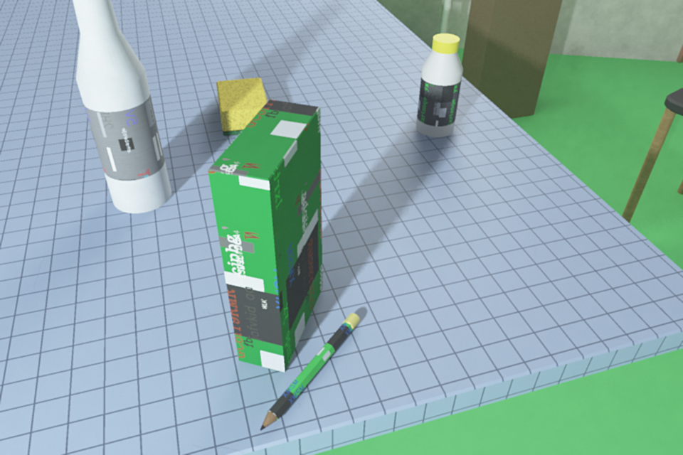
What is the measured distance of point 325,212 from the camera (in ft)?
1.923

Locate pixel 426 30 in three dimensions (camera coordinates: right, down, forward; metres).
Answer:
(0.437, -1.011, 2.908)

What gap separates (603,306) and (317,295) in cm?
24.6

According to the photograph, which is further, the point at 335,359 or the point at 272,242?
the point at 335,359

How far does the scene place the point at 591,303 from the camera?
19.27 inches

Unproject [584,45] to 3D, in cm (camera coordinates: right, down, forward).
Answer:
(122.3, -91.5, 284.7)

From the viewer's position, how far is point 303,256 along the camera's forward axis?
41.8 centimetres

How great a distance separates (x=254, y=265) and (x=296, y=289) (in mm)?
60

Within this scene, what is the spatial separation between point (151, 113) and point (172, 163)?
0.393ft

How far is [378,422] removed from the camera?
0.409m

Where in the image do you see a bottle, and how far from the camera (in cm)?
(440,87), 66.8 cm

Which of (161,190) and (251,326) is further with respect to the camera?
(161,190)

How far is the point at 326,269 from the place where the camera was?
519 millimetres

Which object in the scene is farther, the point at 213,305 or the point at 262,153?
the point at 213,305

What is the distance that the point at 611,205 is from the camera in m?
1.885

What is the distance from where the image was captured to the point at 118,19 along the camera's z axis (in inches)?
40.34

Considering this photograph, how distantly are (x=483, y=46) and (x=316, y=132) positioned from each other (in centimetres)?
190.9

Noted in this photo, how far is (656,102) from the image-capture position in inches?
97.51

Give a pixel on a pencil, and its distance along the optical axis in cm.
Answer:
(310,370), 42.0 cm
